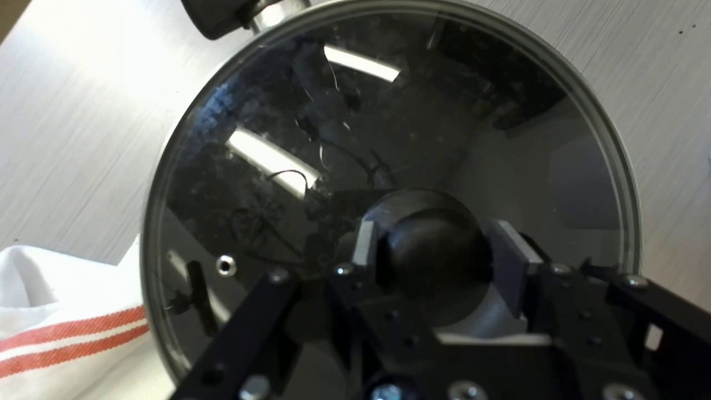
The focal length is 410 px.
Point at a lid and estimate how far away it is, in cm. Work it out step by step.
Pixel: (389, 96)
Edges: (145, 216), (601, 109)
Size in the image = sqrt((601 - 145)^2 + (216 - 109)^2) = 468 px
Physical size: about 21.6 cm
Depth = focal length * physical size / size in the image = 410 * 21.6 / 468 = 18.9 cm
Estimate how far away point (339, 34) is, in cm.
18.2
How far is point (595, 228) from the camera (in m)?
0.199
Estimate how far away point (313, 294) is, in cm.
12.1
